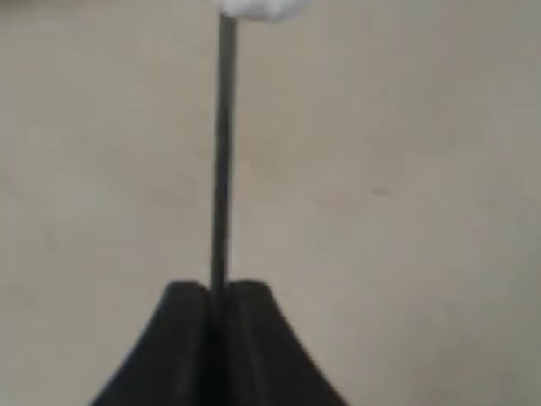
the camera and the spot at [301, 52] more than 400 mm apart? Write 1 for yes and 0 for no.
0

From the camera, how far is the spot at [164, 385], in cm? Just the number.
8.8

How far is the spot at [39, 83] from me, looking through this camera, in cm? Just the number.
20.3

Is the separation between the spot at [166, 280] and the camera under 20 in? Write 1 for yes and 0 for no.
1

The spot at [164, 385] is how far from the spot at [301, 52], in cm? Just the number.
13.4

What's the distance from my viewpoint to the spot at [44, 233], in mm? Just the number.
213

